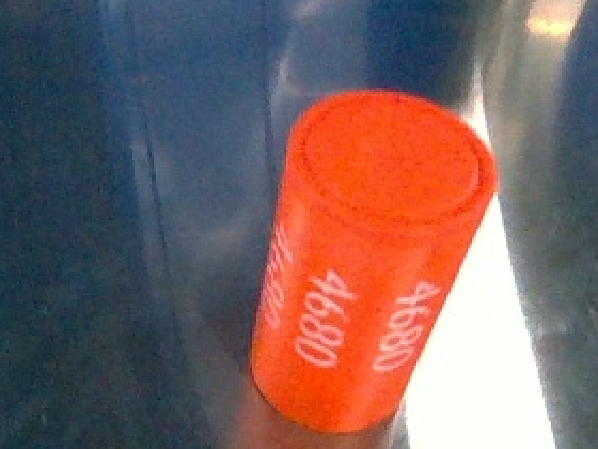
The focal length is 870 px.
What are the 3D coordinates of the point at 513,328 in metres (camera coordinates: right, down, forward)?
(0.069, 0.034, 0.283)

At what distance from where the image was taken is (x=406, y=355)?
21.8 centimetres

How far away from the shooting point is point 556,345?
28.1 centimetres

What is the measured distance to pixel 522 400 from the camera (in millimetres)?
263

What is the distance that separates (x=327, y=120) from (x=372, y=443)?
3.77 inches

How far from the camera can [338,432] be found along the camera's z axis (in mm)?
242

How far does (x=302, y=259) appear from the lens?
19.8cm

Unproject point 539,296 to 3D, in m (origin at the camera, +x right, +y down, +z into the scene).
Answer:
(0.080, 0.024, 0.295)

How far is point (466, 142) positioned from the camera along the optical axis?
0.202 meters

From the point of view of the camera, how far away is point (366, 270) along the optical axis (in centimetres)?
19.1

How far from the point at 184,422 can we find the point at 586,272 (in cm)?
15.3

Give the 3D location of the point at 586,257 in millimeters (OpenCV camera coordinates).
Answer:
(101, 12, 313)

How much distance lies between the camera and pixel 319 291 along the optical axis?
0.657 ft

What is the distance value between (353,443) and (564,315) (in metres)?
0.093

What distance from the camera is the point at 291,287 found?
0.679 feet
